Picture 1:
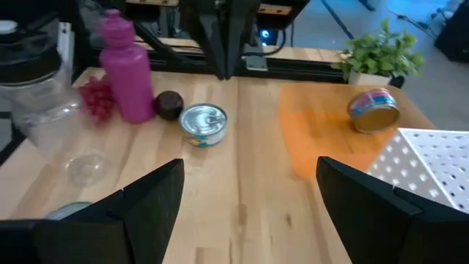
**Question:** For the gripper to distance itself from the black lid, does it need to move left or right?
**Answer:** right

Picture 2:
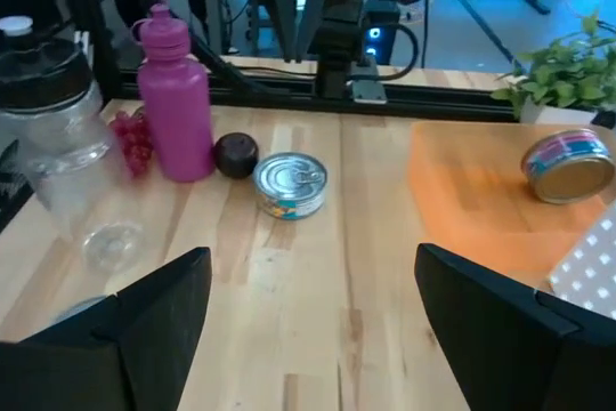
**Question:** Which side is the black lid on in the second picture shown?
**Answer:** left

